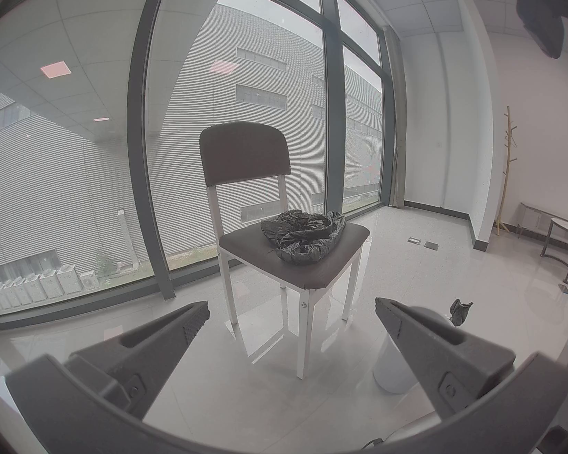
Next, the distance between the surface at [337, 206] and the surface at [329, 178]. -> Just about 0.267 meters.
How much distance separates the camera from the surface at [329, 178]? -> I'd say 1.604 meters.
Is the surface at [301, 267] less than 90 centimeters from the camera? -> yep
